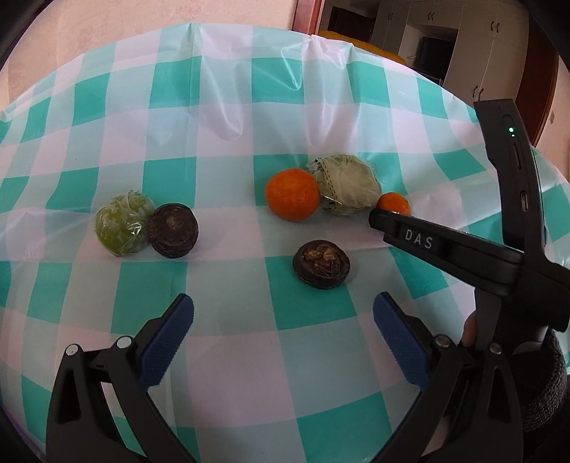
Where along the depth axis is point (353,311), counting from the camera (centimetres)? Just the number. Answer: 14.3
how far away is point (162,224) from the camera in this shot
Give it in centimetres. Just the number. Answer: 13.7
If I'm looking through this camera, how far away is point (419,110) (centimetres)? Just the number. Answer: 21.6
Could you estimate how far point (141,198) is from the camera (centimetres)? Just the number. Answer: 14.8
